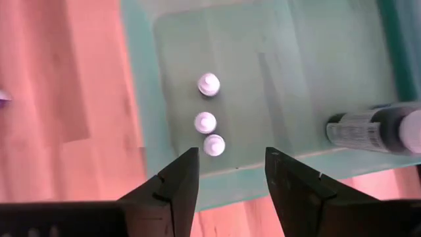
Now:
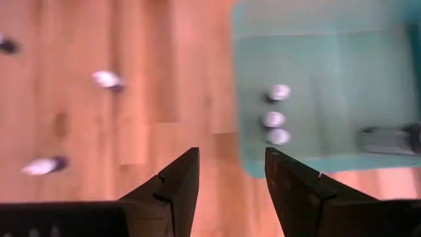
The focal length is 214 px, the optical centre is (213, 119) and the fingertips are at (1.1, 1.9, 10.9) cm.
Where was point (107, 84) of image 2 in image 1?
out of view
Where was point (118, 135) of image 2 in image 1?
[8, 166]
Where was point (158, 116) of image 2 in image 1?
[61, 134]
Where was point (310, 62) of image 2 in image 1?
[253, 38]
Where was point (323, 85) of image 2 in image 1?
[274, 68]
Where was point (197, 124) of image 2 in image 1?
[115, 137]
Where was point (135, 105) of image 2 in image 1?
[28, 122]
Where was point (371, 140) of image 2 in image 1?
[341, 132]
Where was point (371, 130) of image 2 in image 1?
[340, 118]
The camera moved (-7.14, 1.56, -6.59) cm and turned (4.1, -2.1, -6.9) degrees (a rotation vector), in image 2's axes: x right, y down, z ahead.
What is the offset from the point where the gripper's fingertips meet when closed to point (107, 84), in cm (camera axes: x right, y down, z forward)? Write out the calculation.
Match in image 1: out of view, so can't triangulate
Depth by eye ≈ 25.0 cm
Right of the camera = (x − centre x) × depth ÷ focal length = (107 − 213) × 25.0 ÷ 214 = -12.4 cm
Down from the camera = (y − centre y) × depth ÷ focal length = (84 − 119) × 25.0 ÷ 214 = -4.1 cm
From the fingertips = (right, down, depth) − fingertips = (-12.4, -4.1, 25.0) − (1.1, 1.9, 10.9) = (-13.5, -6.0, 14.1) cm
Would closing now pinch that exact spot? no
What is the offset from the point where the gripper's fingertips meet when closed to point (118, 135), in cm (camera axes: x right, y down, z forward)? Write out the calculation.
Match in image 1: (8, 166)
Lens distortion: small
Corrected for the turn = (8, 166) rotated by (-4.1, 2.1, 6.9) degrees = (15, 156)
Disparity in x = 15 − 118 = -103 px
Pixels from centre = 15 − 213 = -198 px
Depth = (focal length × move right − pixels from centre × move ahead) ÷ disparity = (214 × (-7.14) − (-198) × (-6.59)) ÷ (-103) = (-1527.96 − 1304.82) ÷ (-103) = -2832.78 ÷ (-103) = 27.5 cm
Right of the camera = (x − centre x) × depth ÷ focal length = (118 − 213) × 27.5 ÷ 214 = -12.2 cm
Down from the camera = (y − centre y) × depth ÷ focal length = (135 − 119) × 27.5 ÷ 214 = 2.1 cm
From the fingertips = (right, down, depth) − fingertips = (-12.2, 2.1, 27.5) − (1.1, 1.9, 10.9) = (-13.3, 0.2, 16.6) cm
Would closing now pinch that exact spot? no
